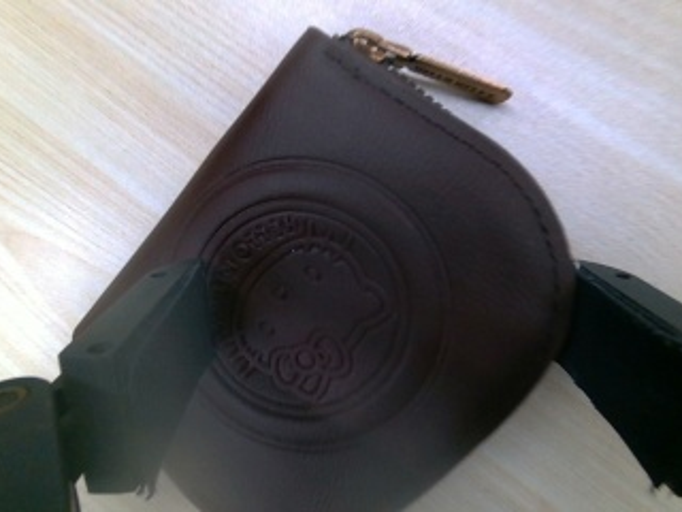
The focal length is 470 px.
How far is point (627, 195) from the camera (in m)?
0.11
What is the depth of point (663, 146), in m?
0.10
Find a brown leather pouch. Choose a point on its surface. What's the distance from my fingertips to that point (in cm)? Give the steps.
Where the fingertips would meet: at (376, 282), depth ≈ 11.2 cm
Brown leather pouch: at (367, 225), depth ≈ 9.5 cm
Ahead = object depth − fingertip depth = 9.5 − 11.2 = -1.7 cm
Right of the fingertips ≈ -0.3 cm
Down from the fingertips ≈ -1.3 cm
Distance = √(ahead² + right² + down²) = √((-1.7)² + (-0.3)² + (-1.3)²) = 2.2 cm
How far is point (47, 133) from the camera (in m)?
0.14
